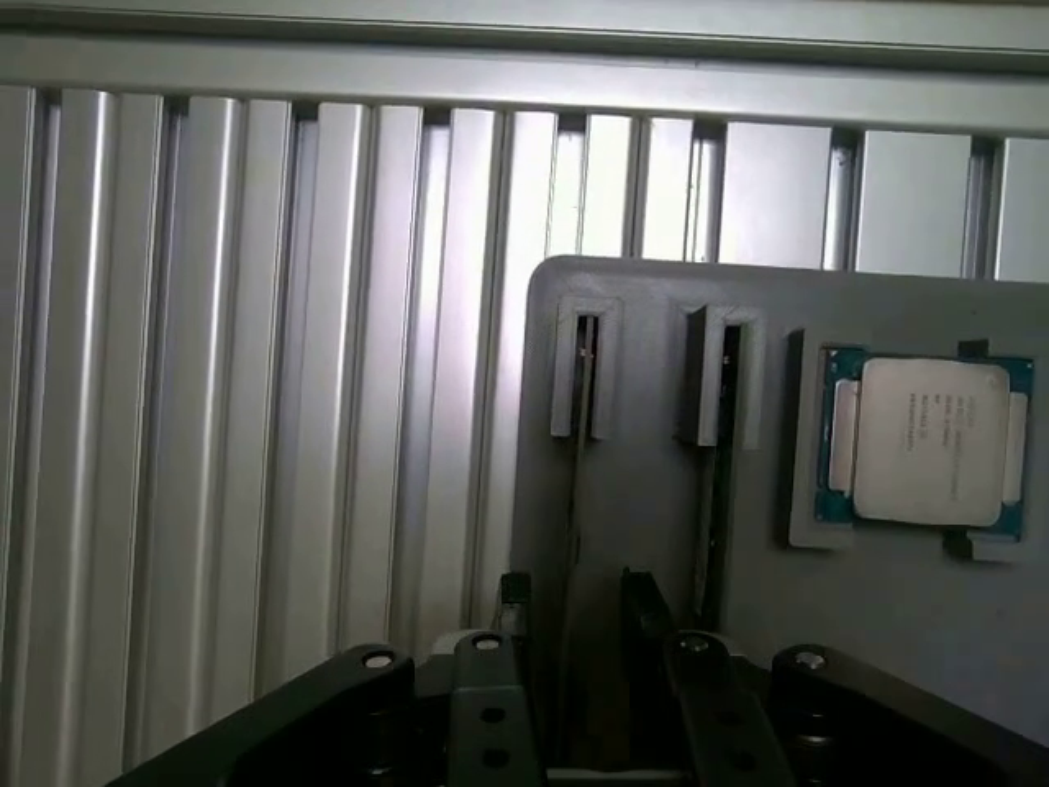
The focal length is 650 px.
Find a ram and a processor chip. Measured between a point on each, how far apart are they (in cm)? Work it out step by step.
Ram: pixel (574, 476), depth ≈ 18.0 cm
Processor chip: pixel (920, 440), depth ≈ 16.3 cm
Offset in the image plane ≈ 8.8 cm
Depth offset = 18.0 - 16.3 = 1.7 cm
Total distance = sqrt(offset in the image plane^2 + depth offset^2) = sqrt(8.8^2 + 1.7^2) = 9.0 cm
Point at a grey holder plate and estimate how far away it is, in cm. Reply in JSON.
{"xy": [658, 313], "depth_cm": 18.0}
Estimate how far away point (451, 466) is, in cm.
19.2
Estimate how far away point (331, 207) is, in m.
0.20
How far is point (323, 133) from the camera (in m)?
0.20
